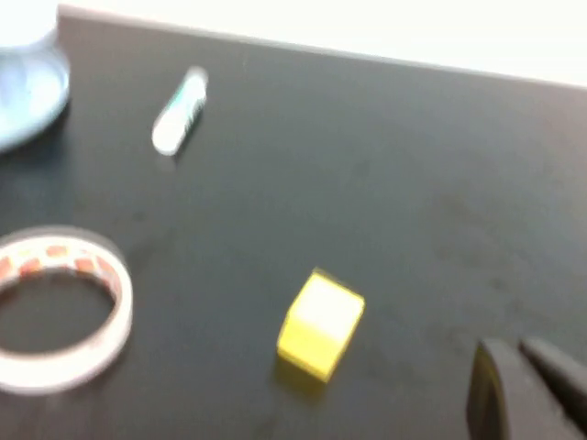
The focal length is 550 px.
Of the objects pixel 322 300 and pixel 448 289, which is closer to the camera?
pixel 322 300

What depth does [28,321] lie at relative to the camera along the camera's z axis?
1.110 feet

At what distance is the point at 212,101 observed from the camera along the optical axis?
0.545 m

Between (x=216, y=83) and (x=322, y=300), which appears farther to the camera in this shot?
(x=216, y=83)

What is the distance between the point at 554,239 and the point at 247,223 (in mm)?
278

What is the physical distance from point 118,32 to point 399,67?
0.325m

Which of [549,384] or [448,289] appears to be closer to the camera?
[549,384]

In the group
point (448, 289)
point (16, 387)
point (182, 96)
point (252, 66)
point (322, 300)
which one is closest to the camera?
point (16, 387)

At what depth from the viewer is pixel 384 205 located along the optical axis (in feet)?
1.590

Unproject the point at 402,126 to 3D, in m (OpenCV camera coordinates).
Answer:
(0.121, -0.104, 0.581)

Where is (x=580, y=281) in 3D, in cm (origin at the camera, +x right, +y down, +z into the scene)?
(24.5, 4.7, 46.6)

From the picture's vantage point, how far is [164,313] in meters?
0.361

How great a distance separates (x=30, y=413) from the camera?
0.298 metres

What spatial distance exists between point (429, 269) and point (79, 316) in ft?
0.856

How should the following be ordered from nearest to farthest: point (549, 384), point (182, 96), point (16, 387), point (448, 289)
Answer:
point (549, 384)
point (16, 387)
point (448, 289)
point (182, 96)

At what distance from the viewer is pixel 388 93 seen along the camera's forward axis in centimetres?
62.5

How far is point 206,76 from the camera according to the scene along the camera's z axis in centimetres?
57.4

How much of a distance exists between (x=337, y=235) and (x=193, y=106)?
18.2 cm

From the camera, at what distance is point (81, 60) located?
21.61 inches

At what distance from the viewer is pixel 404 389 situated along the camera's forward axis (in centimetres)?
35.8

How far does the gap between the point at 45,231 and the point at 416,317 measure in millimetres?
270

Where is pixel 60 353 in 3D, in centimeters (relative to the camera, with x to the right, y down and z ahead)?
(-13.3, 7.5, 32.8)

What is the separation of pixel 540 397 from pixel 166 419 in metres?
0.260
